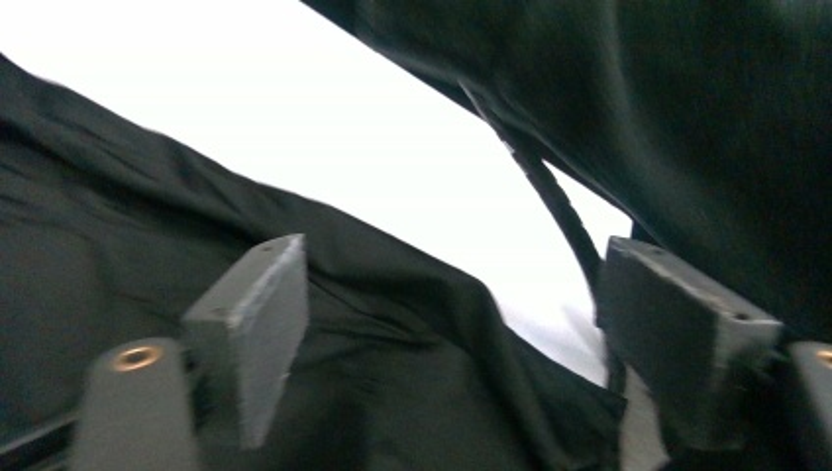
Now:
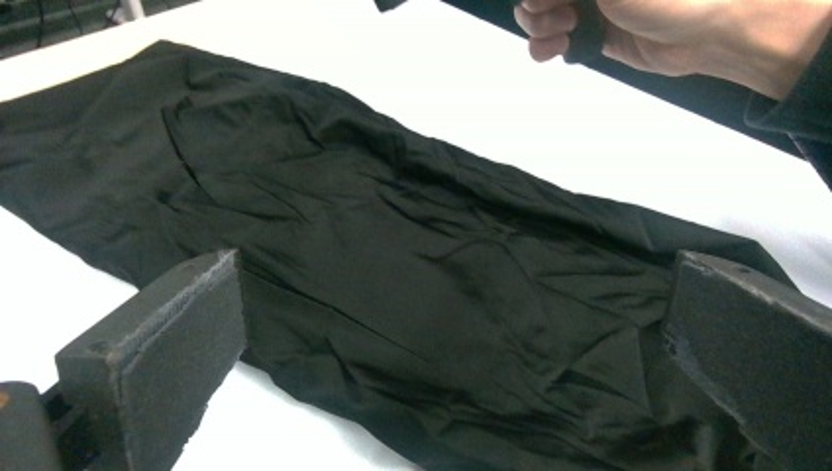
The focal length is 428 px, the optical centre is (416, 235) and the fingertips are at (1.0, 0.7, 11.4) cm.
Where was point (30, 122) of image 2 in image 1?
out of view
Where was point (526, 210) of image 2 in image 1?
[146, 193]
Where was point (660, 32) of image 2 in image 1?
out of view
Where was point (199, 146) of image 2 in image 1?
out of view
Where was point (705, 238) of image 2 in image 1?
[406, 264]
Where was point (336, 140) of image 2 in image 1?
out of view
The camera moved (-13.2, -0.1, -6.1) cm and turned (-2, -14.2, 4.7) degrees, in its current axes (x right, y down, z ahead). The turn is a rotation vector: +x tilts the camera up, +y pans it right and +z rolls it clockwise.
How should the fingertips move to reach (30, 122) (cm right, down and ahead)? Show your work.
Same point in image 1: out of view, so can't triangulate
Depth by eye ≈ 23.3 cm
Right of the camera ≈ -21.3 cm
Down from the camera ≈ -6.2 cm
Offset = (right, down, depth) - fingertips = (-21.3, -6.2, 23.3) - (1.0, 0.7, 11.4) = (-22.3, -6.9, 11.9) cm
Would the fingertips close on that exact spot? no
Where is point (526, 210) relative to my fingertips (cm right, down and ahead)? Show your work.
Same point in image 1: (146, 193)
Lens distortion: small
Corrected for the turn = (146, 193) rotated by (2, 14.2, -4.7) degrees = (273, 199)
Parallax in x = 273 - 526 = -253 px
Pixels from centre = 273 - 416 = -143 px
Depth = (focal length · move right - pixels from centre · move ahead) / parallax = (428 · (-13.2) - (-143) · (-6.1)) / (-253) = (-5649.6 - 872.3) / (-253) = -6521.9 / (-253) = 25.8 cm
Right of the camera = (x - centre x) · depth / focal length = (526 - 416) · 25.8 / 428 = 6.6 cm
Down from the camera = (y - centre y) · depth / focal length = (210 - 235) · 25.8 / 428 = -1.5 cm
Offset = (right, down, depth) - fingertips = (6.6, -1.5, 25.8) - (1.0, 0.7, 11.4) = (5.6, -2.2, 14.4) cm
Would the fingertips close on that exact spot? no
